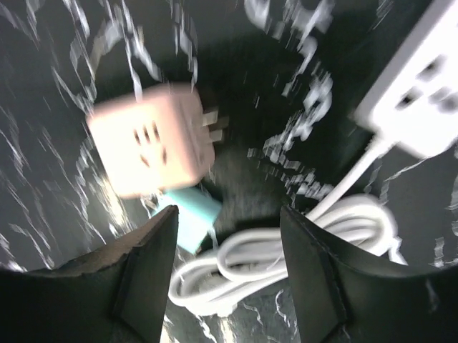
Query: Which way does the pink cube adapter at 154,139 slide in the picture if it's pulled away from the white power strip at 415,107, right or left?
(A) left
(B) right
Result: (A) left
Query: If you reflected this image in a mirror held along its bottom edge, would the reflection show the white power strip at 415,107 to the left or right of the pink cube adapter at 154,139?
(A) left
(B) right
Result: (B) right
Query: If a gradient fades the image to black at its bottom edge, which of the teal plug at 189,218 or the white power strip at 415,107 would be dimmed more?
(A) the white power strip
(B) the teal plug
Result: (B) the teal plug
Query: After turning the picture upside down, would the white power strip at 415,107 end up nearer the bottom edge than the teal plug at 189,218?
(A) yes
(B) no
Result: (A) yes
